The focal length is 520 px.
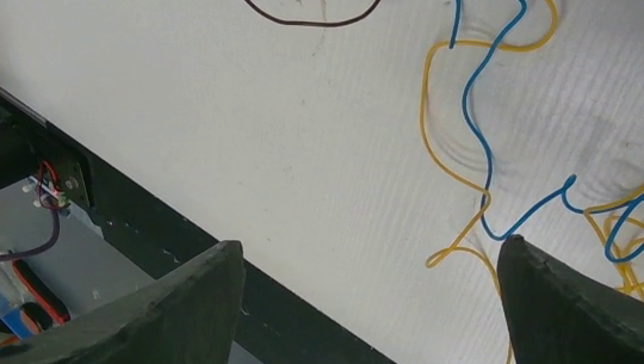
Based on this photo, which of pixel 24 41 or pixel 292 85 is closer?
pixel 292 85

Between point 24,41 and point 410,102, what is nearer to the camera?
point 410,102

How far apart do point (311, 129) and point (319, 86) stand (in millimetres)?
31

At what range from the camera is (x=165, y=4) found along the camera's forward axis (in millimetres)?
348

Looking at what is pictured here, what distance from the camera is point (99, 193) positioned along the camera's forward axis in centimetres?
56.0

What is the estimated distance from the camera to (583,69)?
0.202 metres

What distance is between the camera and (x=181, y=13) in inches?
13.46

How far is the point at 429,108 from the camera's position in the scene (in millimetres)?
257

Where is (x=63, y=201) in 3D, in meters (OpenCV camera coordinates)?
(-0.293, 0.022, 0.621)

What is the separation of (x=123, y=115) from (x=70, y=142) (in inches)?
5.06

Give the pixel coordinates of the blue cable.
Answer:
(490, 182)

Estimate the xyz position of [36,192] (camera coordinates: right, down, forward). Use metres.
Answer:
(-0.344, 0.013, 0.661)

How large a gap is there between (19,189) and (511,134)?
672 millimetres

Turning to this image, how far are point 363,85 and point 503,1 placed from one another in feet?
0.293

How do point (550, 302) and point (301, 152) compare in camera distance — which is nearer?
point (550, 302)

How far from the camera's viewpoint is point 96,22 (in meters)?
0.409

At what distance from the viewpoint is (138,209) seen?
0.519 metres

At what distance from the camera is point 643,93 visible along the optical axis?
191 mm
